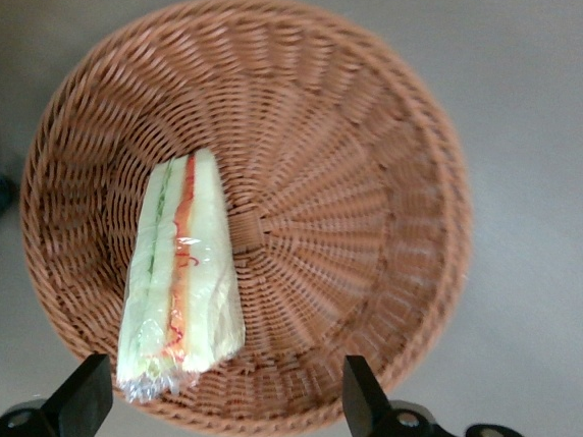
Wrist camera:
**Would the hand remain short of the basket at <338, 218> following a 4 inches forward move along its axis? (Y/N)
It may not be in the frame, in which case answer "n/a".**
Y

